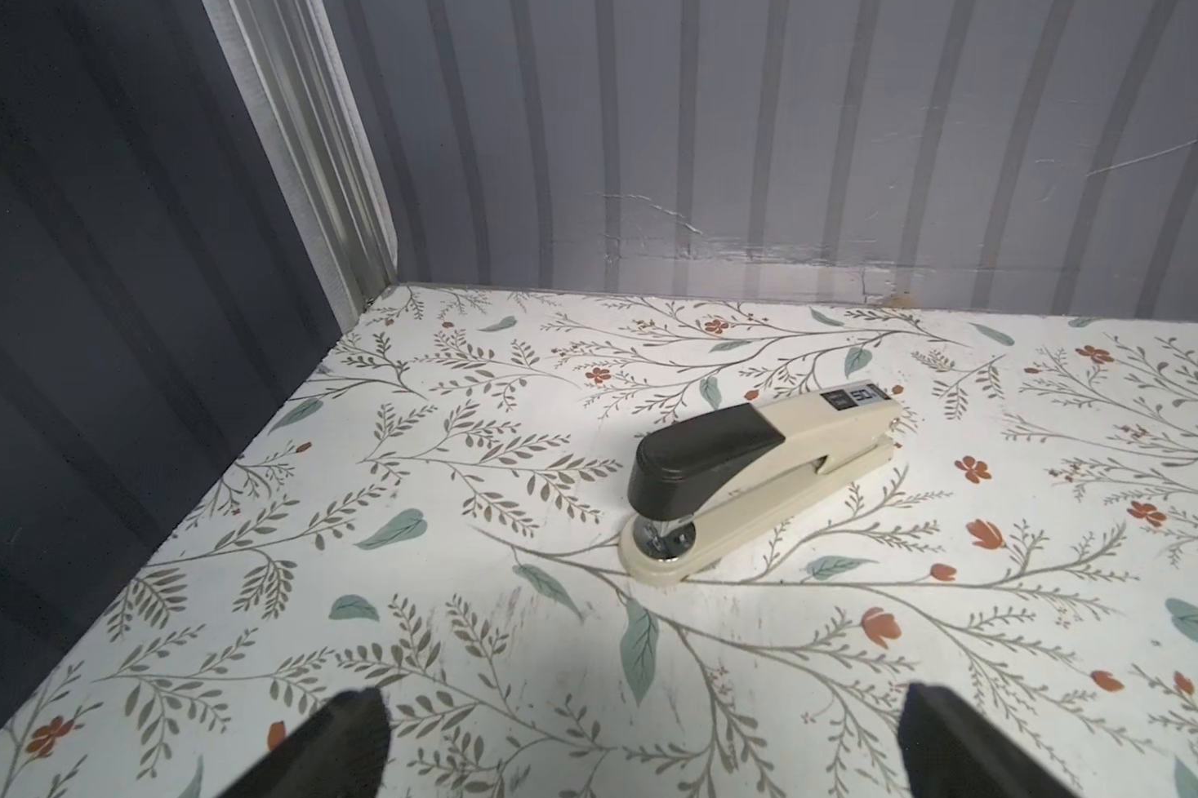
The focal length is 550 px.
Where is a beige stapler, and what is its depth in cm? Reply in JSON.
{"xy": [737, 467], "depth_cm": 22.3}
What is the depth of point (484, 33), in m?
0.38
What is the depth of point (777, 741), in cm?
19.6
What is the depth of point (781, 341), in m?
0.37
